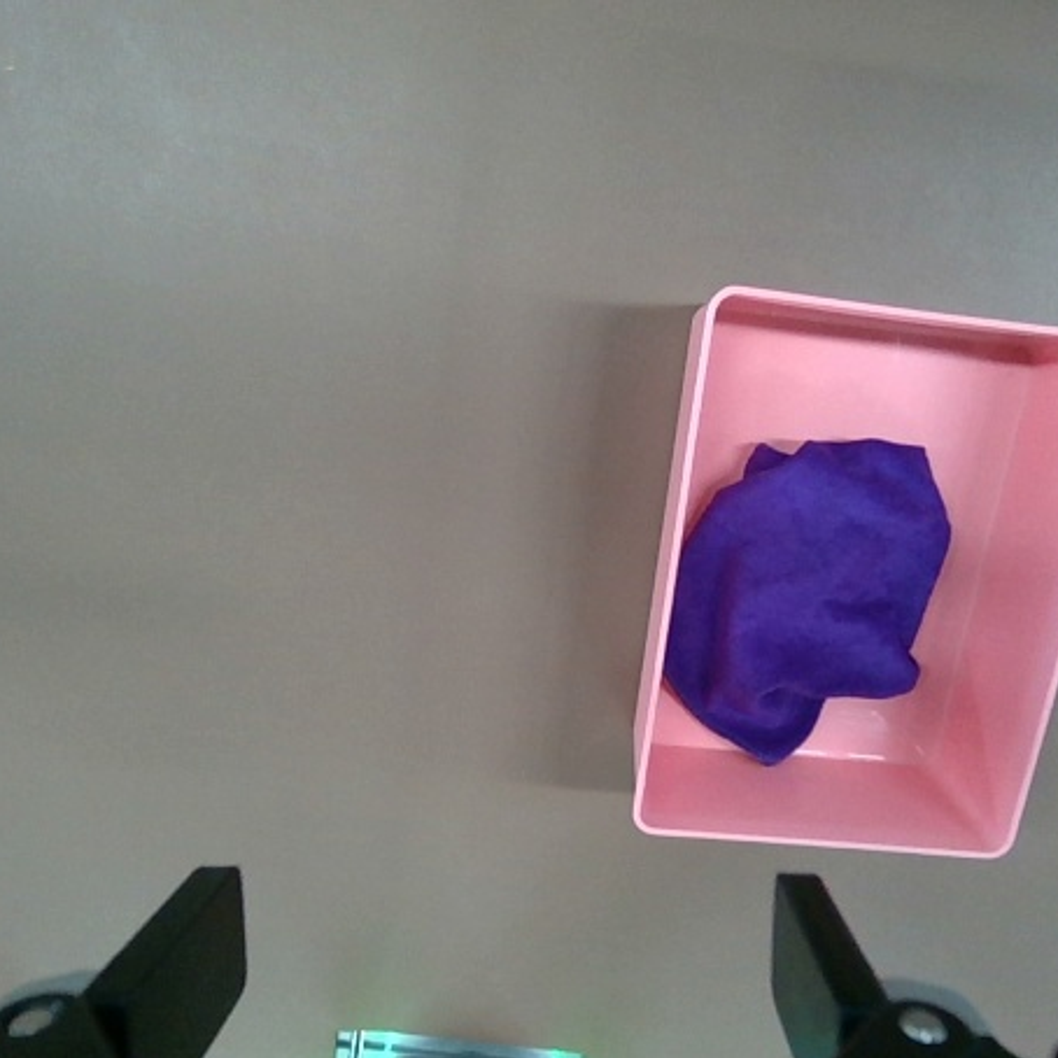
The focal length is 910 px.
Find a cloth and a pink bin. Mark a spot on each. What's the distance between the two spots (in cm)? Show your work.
Cloth: pixel (807, 576), depth ≈ 58.1 cm
Pink bin: pixel (1019, 408), depth ≈ 58.6 cm
Gap across the image ≈ 17.8 cm
Depth gap = 58.6 - 58.1 = 0.5 cm
Total distance = sqrt(gap across the image^2 + depth gap^2) = sqrt(17.8^2 + 0.5^2) = 17.8 cm
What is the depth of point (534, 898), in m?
0.679
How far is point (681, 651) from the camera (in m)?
0.618
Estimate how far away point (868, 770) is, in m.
0.644
